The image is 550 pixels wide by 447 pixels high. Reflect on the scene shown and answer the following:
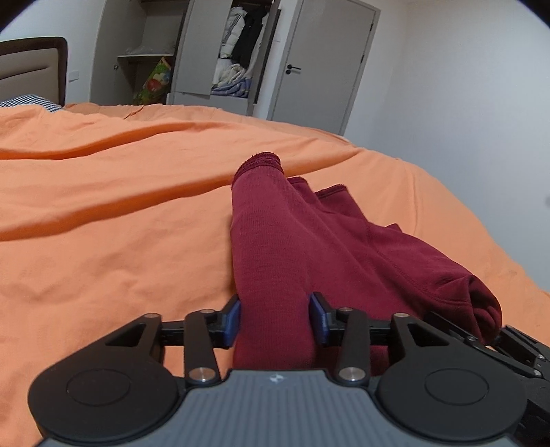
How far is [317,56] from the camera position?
7.199 ft

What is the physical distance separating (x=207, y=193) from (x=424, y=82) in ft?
8.02

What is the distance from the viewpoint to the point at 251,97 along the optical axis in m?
2.40

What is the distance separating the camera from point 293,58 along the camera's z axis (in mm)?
2204

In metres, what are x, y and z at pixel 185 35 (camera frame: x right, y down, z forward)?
(-0.936, -1.957, 1.874)

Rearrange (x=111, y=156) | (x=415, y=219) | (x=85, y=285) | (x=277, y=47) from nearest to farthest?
1. (x=85, y=285)
2. (x=111, y=156)
3. (x=415, y=219)
4. (x=277, y=47)

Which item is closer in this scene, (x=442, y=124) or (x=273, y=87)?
(x=442, y=124)

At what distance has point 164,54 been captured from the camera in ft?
6.74

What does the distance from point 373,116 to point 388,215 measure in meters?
2.65

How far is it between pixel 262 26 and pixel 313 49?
0.60 m

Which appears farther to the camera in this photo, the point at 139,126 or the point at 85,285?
the point at 139,126

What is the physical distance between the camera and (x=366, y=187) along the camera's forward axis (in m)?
0.53

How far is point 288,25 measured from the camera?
1981 millimetres

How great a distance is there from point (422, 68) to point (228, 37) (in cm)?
198.9

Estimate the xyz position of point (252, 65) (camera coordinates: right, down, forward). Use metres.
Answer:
(-0.268, -1.722, 2.253)

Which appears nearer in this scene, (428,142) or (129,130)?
(129,130)

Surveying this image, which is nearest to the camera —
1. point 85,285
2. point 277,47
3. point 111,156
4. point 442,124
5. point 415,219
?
point 85,285

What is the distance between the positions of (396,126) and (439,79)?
727 millimetres

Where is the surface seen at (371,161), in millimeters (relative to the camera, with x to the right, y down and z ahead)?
(271, -204, 692)

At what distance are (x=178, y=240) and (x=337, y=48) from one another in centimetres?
279.7

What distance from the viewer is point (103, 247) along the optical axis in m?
0.21

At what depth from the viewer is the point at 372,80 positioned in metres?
2.33

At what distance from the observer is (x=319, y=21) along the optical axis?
1949 mm
